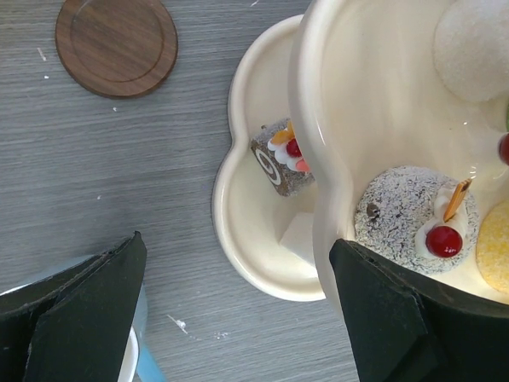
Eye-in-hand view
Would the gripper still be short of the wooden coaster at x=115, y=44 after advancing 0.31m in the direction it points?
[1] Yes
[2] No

2

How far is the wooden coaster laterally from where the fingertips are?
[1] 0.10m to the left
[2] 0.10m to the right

1

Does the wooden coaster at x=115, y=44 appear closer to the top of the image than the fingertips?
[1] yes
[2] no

1

